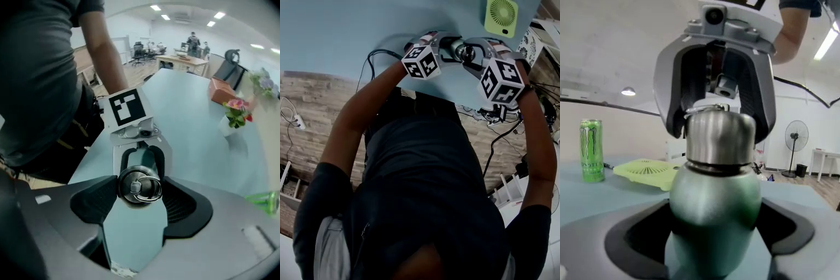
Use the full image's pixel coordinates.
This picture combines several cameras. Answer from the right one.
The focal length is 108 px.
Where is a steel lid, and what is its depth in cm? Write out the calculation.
Location: (720, 137)
Opposite edges: (719, 165), (721, 110)
Size in the image = sqrt((721 - 719)^2 + (165 - 110)^2) = 55 px
Real size ≈ 3.1 cm
Depth = focal length * real size / size in the image = 108 * 3.1 / 55 = 6.1 cm
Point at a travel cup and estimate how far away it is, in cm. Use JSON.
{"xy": [714, 201], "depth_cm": 5.6}
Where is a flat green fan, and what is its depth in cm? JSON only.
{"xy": [648, 172], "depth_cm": 22.2}
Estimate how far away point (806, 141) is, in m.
2.35
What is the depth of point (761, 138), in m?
0.08
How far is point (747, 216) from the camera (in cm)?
6.1
